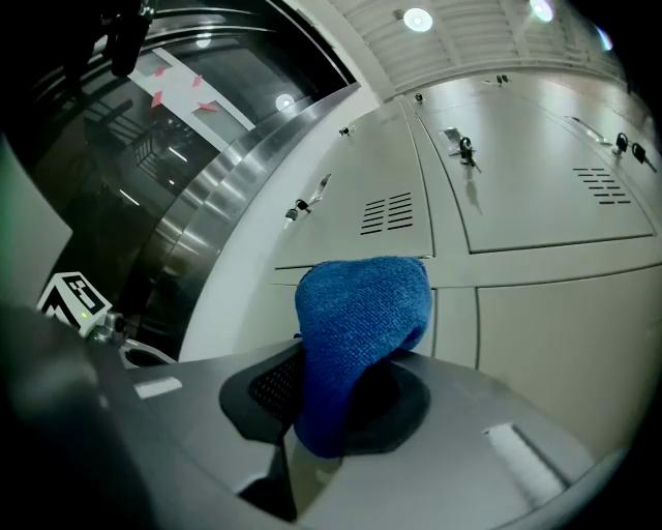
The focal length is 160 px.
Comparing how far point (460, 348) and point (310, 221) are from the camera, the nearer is point (460, 348).
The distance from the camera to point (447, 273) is 110 mm.
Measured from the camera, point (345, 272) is 93 mm away.
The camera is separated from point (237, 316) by 281 mm.
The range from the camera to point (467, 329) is 83 mm.
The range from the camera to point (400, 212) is 172 mm.
